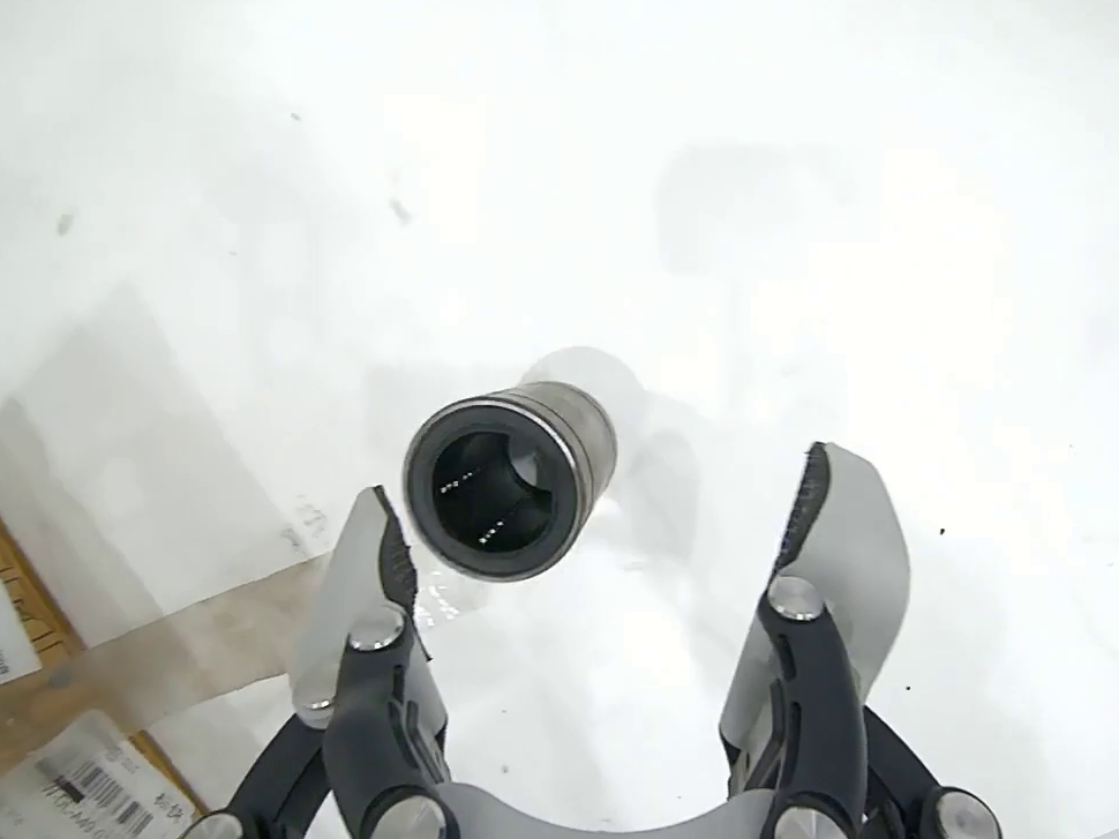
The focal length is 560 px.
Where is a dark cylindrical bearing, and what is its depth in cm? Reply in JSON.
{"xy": [483, 522], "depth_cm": 16.6}
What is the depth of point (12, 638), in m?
0.247
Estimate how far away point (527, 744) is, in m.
0.249
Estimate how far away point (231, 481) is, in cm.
24.1
